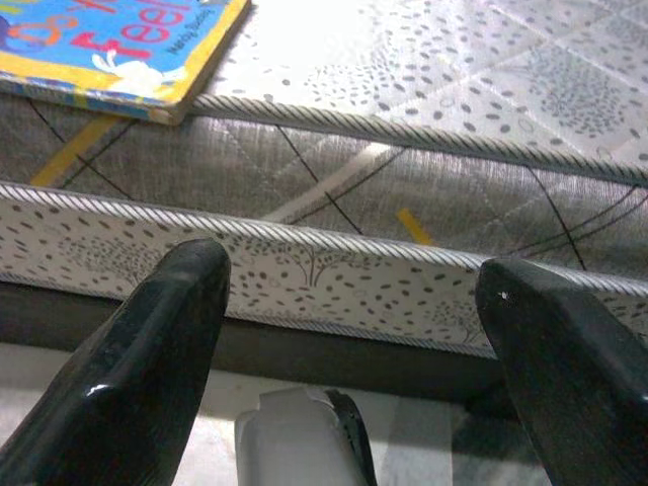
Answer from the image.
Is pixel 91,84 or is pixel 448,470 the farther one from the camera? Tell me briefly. Pixel 448,470.
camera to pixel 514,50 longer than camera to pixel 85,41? yes
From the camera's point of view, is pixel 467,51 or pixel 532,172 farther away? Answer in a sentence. Pixel 467,51 lies farther out.
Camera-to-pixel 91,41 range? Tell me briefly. 230 millimeters from the camera.
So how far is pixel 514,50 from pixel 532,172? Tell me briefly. Straight line: 118 millimeters.
